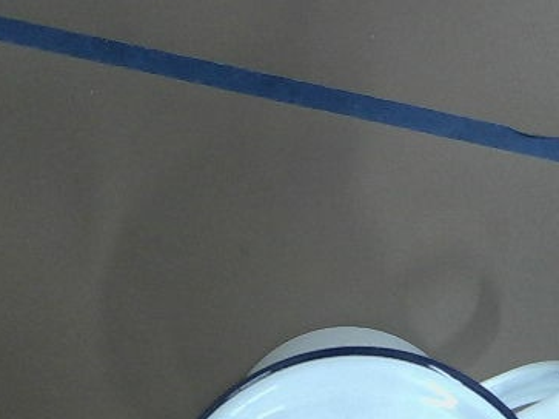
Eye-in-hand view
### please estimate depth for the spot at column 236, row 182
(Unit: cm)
28.7 cm

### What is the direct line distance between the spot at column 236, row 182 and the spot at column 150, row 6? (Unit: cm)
7.9 cm

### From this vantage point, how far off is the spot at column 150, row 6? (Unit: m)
0.291 m

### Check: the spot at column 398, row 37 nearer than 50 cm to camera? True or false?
true

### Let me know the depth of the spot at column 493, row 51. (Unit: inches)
11.1 in

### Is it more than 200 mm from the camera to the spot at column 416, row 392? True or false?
false

